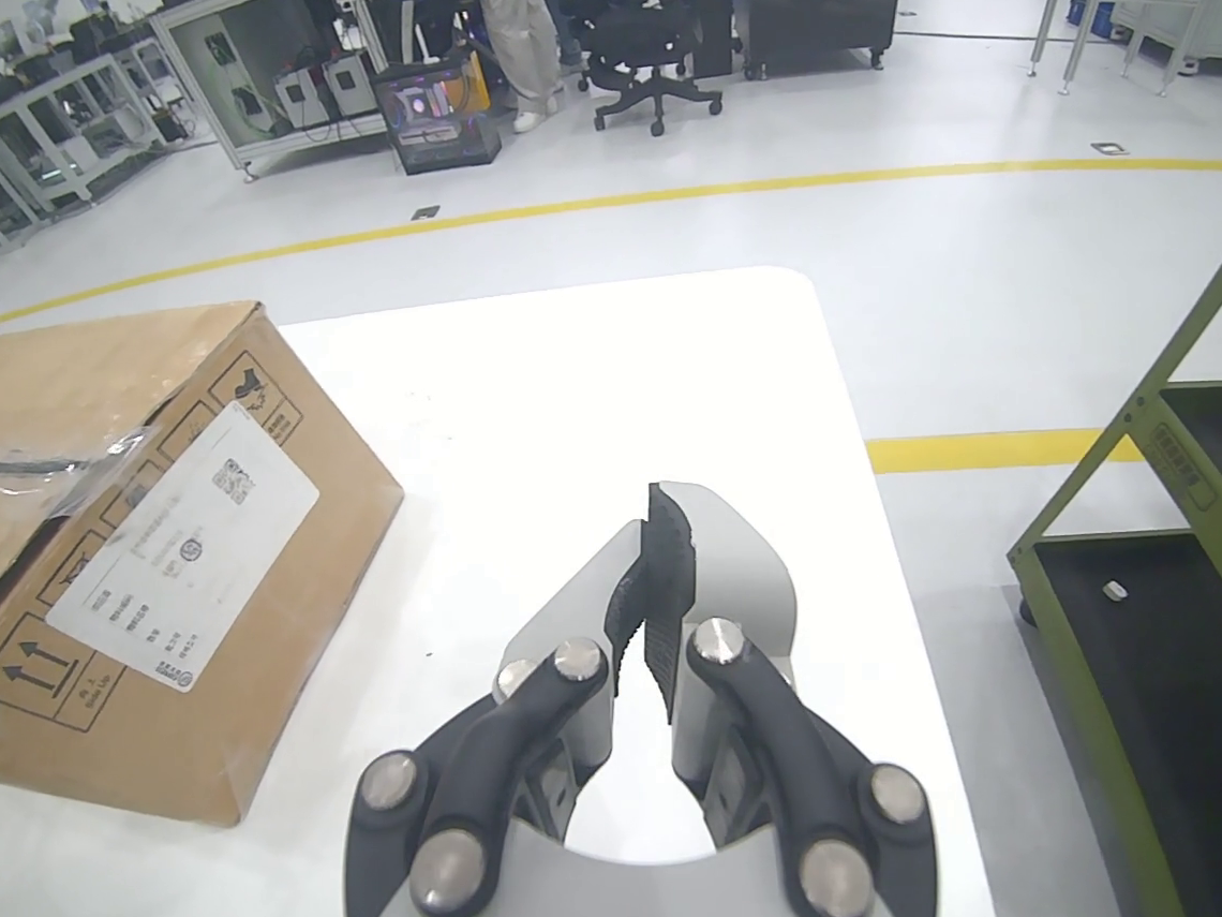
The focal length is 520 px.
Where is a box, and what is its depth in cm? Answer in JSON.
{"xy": [149, 514], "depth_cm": 22.7}
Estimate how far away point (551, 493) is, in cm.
37.6
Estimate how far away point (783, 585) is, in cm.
9.7
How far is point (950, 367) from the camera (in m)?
1.25
